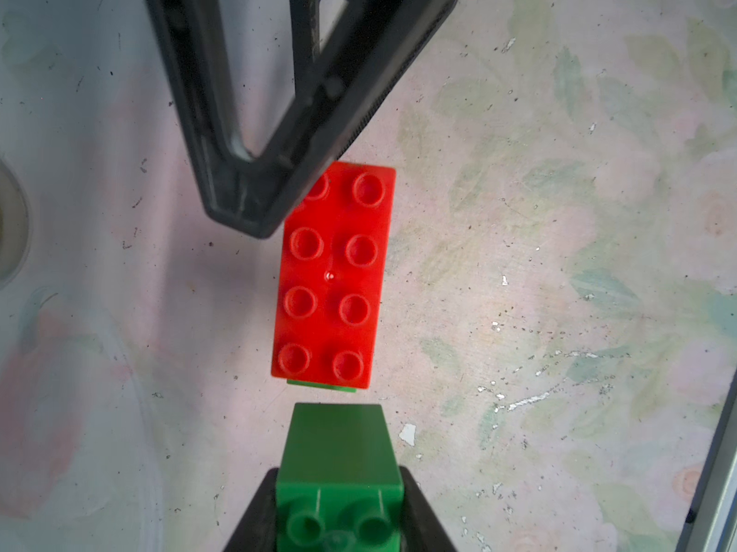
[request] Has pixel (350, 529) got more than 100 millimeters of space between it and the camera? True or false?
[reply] false
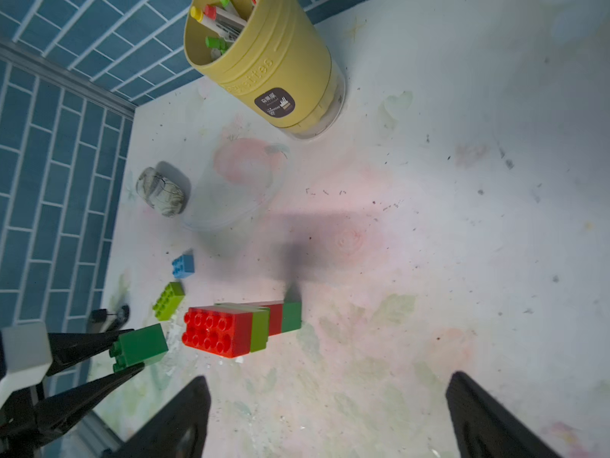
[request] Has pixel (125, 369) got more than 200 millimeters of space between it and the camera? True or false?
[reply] true
